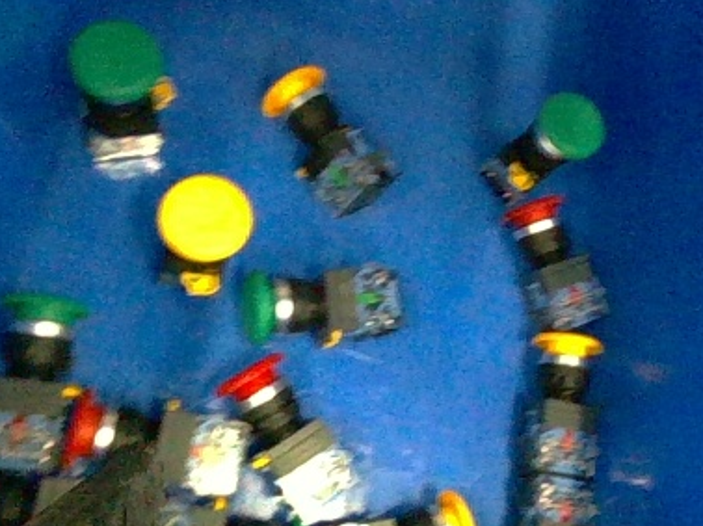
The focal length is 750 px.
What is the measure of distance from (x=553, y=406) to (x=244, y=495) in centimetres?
16.7

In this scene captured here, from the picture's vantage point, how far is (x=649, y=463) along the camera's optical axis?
1.135 feet

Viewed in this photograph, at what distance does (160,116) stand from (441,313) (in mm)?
184

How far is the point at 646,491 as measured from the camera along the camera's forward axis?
34.3 cm

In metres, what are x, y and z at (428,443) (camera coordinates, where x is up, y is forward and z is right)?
(-0.095, 0.384, 0.041)

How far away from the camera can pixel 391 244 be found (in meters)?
0.42

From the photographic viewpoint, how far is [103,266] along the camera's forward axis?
36.2 cm

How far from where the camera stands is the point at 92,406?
1.054 feet

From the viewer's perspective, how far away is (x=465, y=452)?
1.275 ft

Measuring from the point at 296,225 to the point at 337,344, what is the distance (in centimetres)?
6.8

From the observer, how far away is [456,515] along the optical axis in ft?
1.17

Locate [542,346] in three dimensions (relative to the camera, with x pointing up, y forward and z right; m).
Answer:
(-0.047, 0.410, 0.107)

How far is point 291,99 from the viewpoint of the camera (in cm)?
40.5

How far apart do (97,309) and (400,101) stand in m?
0.22

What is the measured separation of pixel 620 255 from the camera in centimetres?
41.2

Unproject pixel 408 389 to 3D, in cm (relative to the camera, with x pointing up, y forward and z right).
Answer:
(-6.7, 39.1, 3.0)

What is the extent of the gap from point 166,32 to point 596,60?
281 millimetres

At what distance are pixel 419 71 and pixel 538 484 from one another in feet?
0.84
